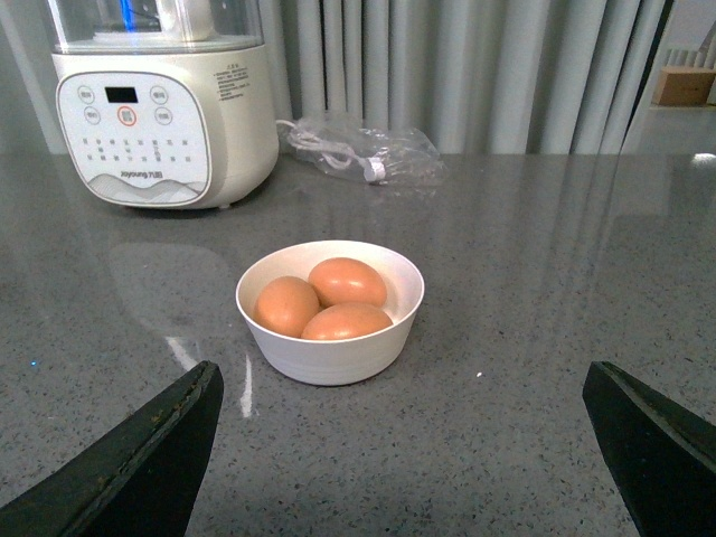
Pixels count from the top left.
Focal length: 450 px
Q: Depth estimate for the white bowl located at 330,352, please.
A: approximately 240 millimeters
Q: I'd like to know the distance between the white bowl located at 330,352 and pixel 168,327.
A: approximately 149 millimeters
Q: Is it pixel 168,163 or pixel 518,415 that's farther from the camera?
A: pixel 168,163
Q: Let me know the depth of pixel 284,457.
A: approximately 227 millimeters
Q: Is pixel 667,387 farther from the camera than pixel 396,93, or is it the other way around?
A: pixel 396,93
Q: I'm checking: pixel 168,327 further than 140 millimeters from the camera? Yes or no?
A: yes
Q: Quick check: how far is pixel 396,93 from pixel 168,163?
A: approximately 383 millimeters
